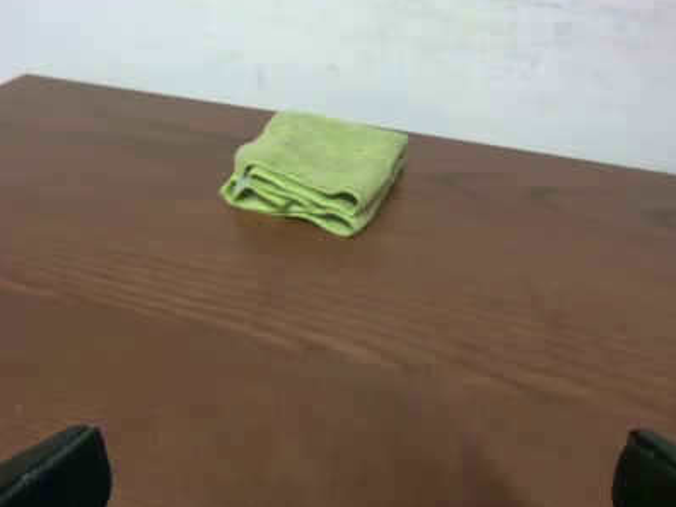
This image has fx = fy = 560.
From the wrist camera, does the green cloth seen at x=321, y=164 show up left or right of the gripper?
left
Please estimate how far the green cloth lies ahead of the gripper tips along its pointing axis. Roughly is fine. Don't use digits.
three hundred eighty-six millimetres
